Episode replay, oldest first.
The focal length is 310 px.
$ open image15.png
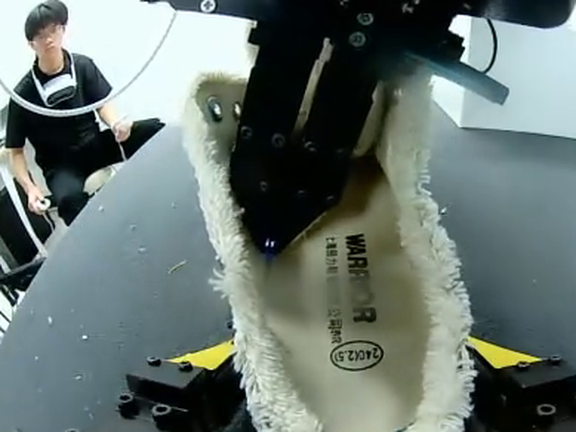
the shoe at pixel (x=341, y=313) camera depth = 11 cm
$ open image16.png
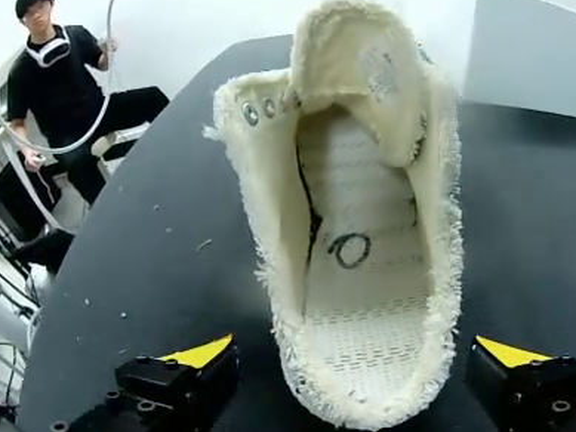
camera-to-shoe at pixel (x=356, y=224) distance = 18 cm
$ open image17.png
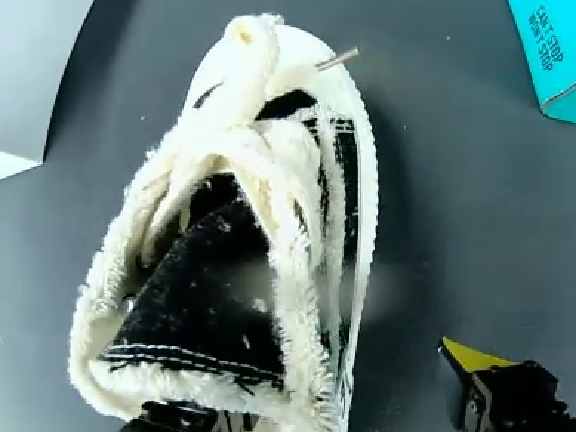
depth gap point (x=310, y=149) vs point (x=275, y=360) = 3 cm
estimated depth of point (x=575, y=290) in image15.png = 11 cm
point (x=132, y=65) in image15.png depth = 147 cm
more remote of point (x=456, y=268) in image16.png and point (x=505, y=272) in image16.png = Point (x=505, y=272) in image16.png
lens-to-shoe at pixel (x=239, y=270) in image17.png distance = 8 cm
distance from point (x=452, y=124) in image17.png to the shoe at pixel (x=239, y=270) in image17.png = 15 cm
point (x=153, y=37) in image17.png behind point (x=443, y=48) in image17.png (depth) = 4 cm
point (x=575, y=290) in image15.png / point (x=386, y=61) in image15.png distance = 15 cm
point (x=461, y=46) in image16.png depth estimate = 28 cm
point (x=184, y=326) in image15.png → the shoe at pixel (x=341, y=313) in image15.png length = 8 cm
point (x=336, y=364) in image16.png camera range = 13 cm
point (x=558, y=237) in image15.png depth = 14 cm
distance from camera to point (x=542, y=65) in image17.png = 13 cm
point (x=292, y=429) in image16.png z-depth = 12 cm
